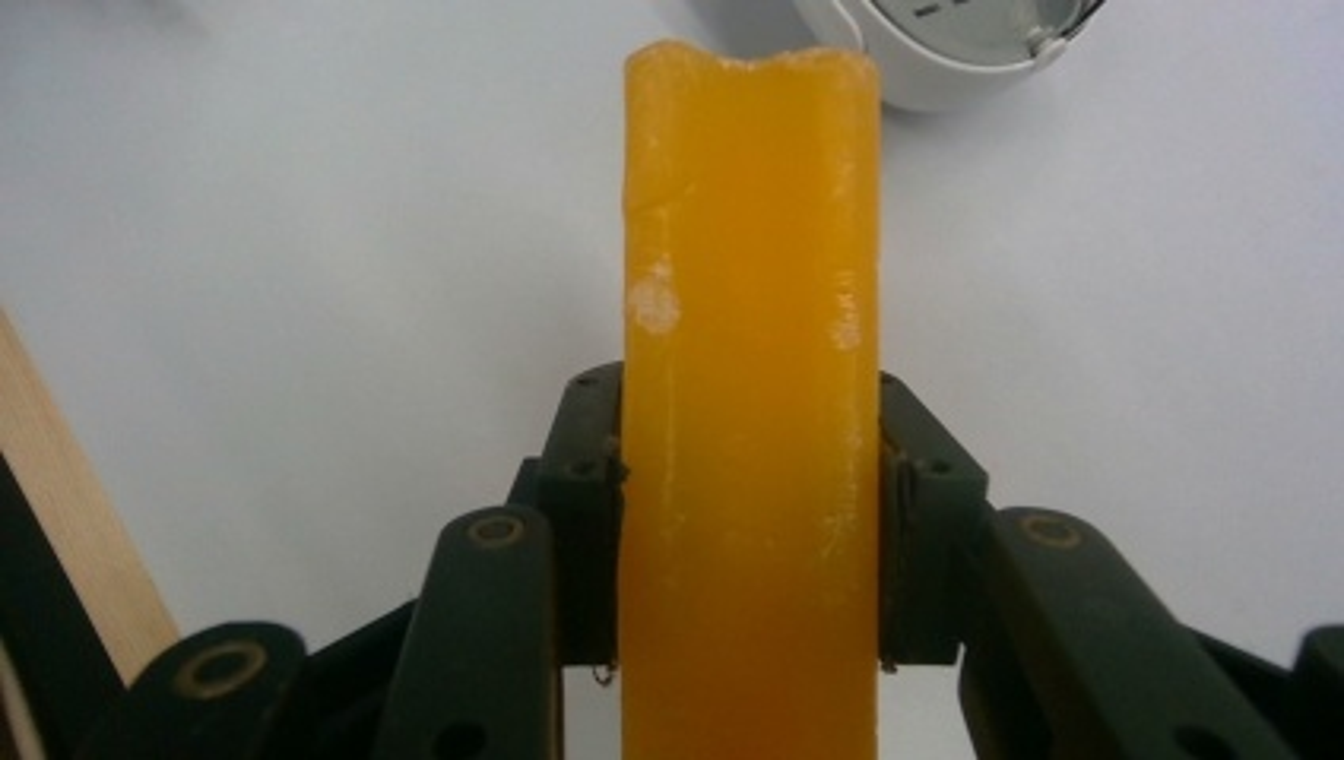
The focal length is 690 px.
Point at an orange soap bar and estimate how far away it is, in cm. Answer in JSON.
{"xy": [749, 403], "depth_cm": 8.1}
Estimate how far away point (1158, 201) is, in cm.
22.9
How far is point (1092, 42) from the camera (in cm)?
23.6
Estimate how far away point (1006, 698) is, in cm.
6.4
